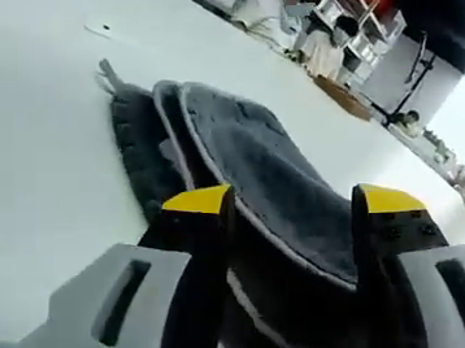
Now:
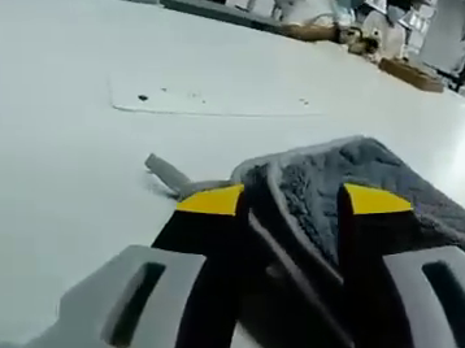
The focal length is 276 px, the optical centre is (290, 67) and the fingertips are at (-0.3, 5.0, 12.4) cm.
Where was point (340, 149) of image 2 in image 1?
[238, 101]
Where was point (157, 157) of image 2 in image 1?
[108, 62]
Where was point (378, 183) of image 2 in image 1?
[260, 138]
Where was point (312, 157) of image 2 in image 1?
[215, 95]
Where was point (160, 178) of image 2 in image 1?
[106, 78]
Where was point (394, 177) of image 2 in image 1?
[276, 140]
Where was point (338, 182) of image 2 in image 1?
[230, 123]
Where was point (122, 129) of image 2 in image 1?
[87, 42]
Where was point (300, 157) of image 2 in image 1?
[206, 90]
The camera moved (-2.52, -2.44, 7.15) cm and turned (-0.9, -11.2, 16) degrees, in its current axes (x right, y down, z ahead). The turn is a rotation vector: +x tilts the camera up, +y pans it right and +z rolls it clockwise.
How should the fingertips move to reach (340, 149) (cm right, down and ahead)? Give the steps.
Same point in image 1: (238, 101)
Lens distortion: small
Without the rotation = (238, 101) rotated by (0.9, 11.2, -16) degrees = (302, 102)
Parallax in y = 102 - 149 = -47 px
Pixels from centre = 102 - 67 = 35 px
Depth = (focal length * move down - pixels from centre * move ahead) / parallax = (276 * (-2.44) - 35 * 7.15) / (-47) = (-673.44 - 250.25) / (-47) = -923.69 / (-47) = 19.7 cm
Right of the camera: about 3.7 cm
Down from the camera: about 6.1 cm
From the fingertips = (right, down, depth) - fingertips = (3.7, 6.1, 19.7) - (-0.3, 5.0, 12.4) = (4.0, 1.1, 7.3) cm
Would the fingertips close on that exact spot? no
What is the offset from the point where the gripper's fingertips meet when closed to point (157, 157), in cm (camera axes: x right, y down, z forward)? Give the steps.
Same point in image 1: (108, 62)
Lens distortion: large, but it mostly cancels out here
Without the rotation = (108, 62) rotated by (0.9, 11.2, -16) degrees = (181, 97)
Parallax in y = 97 - 157 = -60 px
Pixels from centre = 97 - 67 = 30 px
Depth = (focal length * move down - pixels from centre * move ahead) / parallax = (276 * (-2.44) - 30 * 7.15) / (-60) = (-673.44 - 214.5) / (-60) = -887.94 / (-60) = 14.8 cm
Right of the camera: about -8.1 cm
Down from the camera: about 5.5 cm
From the fingertips = (right, down, depth) - fingertips = (-8.1, 5.5, 14.8) - (-0.3, 5.0, 12.4) = (-7.8, 0.5, 2.4) cm
Would the fingertips close on that exact spot? no
